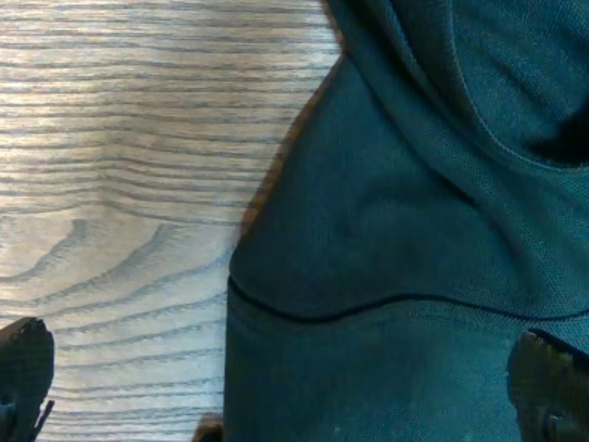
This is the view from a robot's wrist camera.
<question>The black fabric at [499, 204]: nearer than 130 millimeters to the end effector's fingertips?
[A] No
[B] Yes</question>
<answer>B</answer>
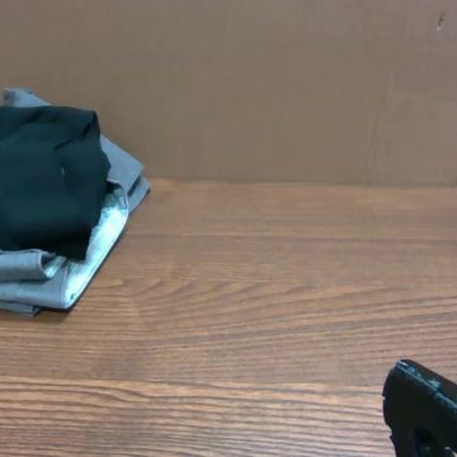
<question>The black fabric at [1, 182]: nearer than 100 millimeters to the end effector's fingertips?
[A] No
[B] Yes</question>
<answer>A</answer>
